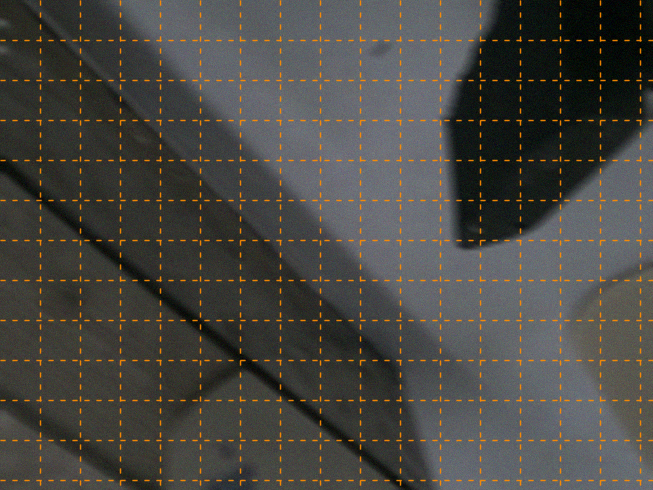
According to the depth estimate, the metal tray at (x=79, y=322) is 0.245 meters from the camera.
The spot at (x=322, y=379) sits 0.197 meters from the camera.
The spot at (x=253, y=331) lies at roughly 0.176 meters from the camera.
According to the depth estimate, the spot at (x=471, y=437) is 0.311 meters from the camera.
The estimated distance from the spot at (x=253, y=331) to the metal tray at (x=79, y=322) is 0.106 meters.
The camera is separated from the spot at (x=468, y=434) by 0.309 meters.
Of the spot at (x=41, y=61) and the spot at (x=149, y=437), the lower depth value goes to the spot at (x=41, y=61).
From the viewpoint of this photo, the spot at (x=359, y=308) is 0.258 meters away.
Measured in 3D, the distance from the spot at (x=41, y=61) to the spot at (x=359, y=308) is 0.152 meters.
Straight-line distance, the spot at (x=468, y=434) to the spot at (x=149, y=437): 0.153 meters.
